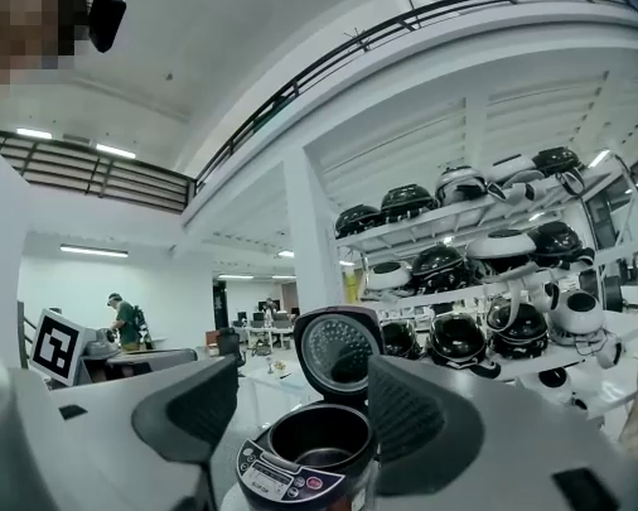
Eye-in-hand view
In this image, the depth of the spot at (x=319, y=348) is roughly 0.53 m.
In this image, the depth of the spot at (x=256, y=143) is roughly 1.60 m.
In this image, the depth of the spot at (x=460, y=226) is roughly 1.30 m.
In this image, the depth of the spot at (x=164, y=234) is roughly 2.57 m.
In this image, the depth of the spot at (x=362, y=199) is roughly 2.97 m.
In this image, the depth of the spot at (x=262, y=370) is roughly 1.94 m.
